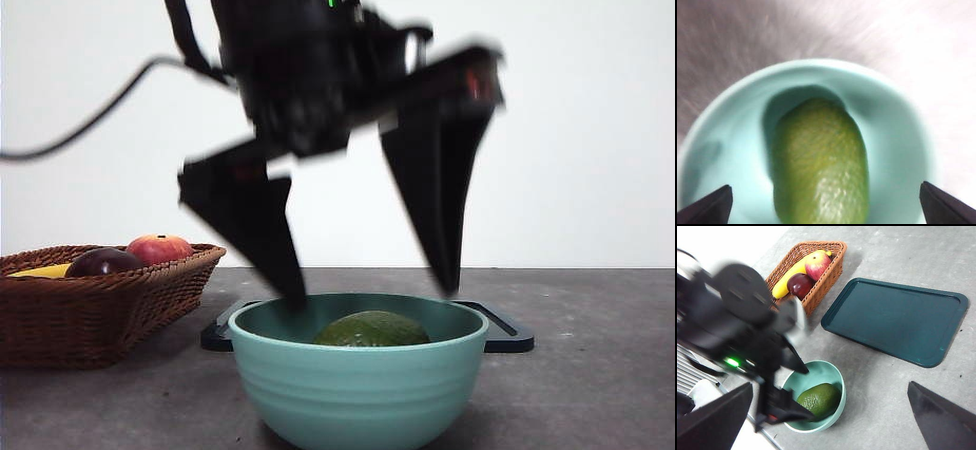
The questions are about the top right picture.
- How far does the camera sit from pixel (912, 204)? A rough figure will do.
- 0.15m
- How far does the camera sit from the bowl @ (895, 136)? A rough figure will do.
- 0.17m
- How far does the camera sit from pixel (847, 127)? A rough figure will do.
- 0.15m
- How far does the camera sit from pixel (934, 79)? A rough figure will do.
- 0.19m
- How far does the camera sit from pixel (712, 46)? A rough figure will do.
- 0.16m
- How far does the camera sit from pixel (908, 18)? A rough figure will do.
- 0.18m
